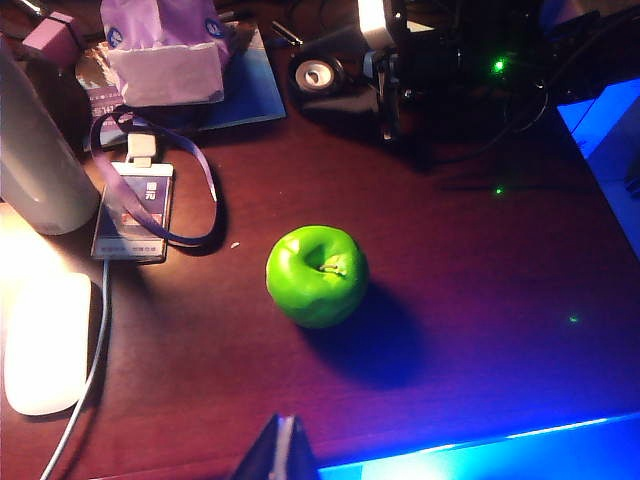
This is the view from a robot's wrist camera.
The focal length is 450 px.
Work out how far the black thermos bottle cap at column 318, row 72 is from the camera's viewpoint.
48.4 cm
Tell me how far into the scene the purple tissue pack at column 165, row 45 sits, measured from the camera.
41.4 cm
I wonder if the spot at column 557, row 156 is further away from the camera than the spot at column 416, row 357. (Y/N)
Y
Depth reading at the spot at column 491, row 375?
37.4 cm
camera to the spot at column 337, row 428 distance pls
34.8 cm
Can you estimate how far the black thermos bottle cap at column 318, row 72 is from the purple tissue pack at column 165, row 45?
15.4 cm
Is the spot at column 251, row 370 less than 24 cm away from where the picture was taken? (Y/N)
N
